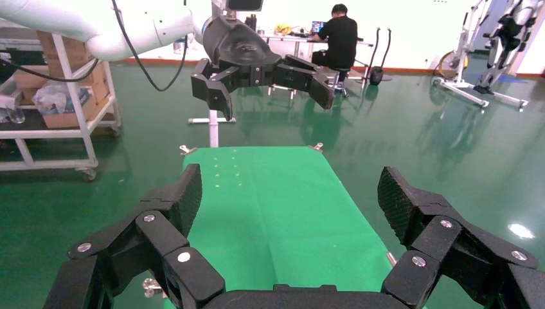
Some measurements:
### Estimate the camera's range to the point at (63, 284). In millimetres, please.
73

### Distance of the point at (108, 261) from the lens (millimetres)?
89

### How far into the scene is the point at (130, 229), counting from the camera (millimetres)?
99

### What's the z-distance of the point at (80, 279) from the camera (millimetres)?
75

### Tell me how far it is between the point at (63, 284) and the point at (108, 261). In millimetres, please.
16

